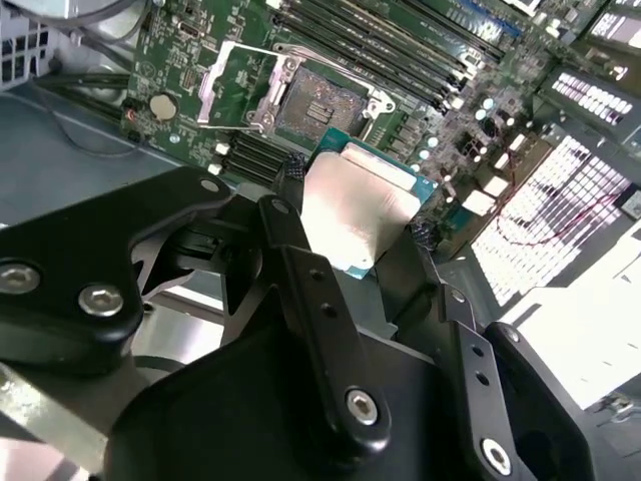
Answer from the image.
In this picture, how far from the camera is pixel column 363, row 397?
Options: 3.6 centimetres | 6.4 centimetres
6.4 centimetres
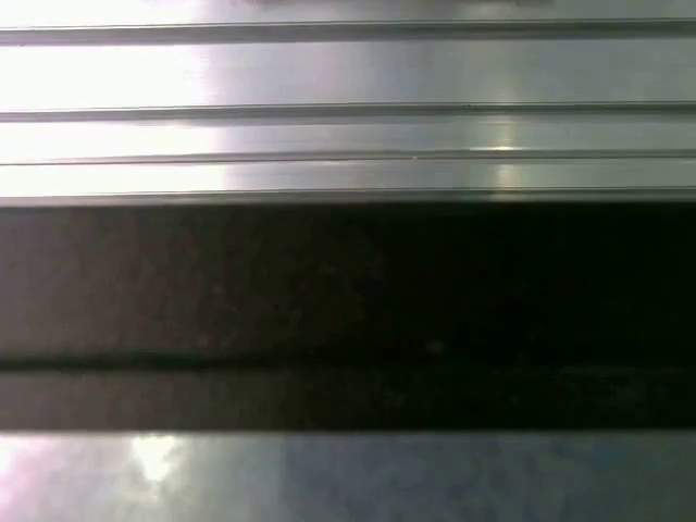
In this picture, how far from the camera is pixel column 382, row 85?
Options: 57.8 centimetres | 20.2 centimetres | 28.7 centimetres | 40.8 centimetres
20.2 centimetres
